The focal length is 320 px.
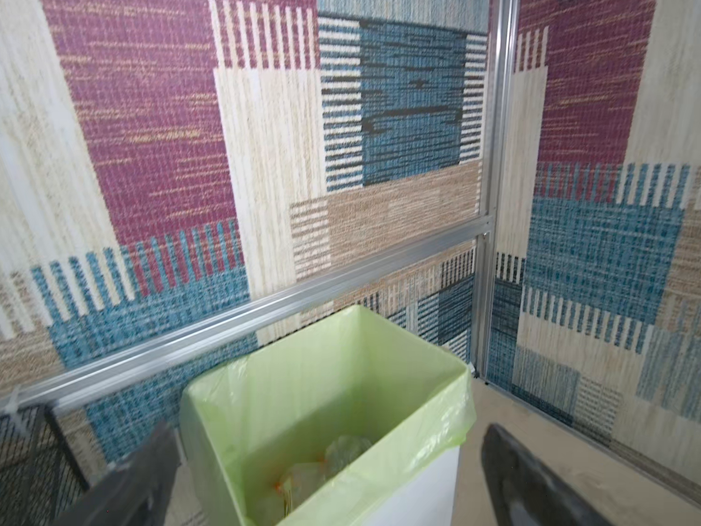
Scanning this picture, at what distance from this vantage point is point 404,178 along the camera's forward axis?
1.850ft

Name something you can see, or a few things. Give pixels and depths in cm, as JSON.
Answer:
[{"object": "bin", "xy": [413, 439], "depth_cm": 33.7}]

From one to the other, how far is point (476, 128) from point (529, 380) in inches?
22.17

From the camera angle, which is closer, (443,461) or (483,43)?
(443,461)

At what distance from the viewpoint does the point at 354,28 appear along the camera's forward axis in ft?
1.389

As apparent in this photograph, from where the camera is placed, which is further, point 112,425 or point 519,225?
point 519,225

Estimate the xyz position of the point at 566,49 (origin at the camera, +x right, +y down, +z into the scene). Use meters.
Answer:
(0.362, -0.338, 0.557)

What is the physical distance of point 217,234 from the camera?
0.385 meters

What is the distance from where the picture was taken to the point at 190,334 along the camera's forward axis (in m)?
0.366

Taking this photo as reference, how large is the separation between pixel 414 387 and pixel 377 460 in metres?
0.176

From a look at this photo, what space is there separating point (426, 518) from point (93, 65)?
593 mm

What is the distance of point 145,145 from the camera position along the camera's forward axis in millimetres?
310

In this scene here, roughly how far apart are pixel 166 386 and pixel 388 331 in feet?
1.025

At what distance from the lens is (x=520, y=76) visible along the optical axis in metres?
0.622

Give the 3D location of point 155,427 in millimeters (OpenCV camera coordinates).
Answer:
(-258, 202, 403)

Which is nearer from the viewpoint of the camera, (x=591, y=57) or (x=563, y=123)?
(x=591, y=57)

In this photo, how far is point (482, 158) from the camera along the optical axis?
0.697 meters

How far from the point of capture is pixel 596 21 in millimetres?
519
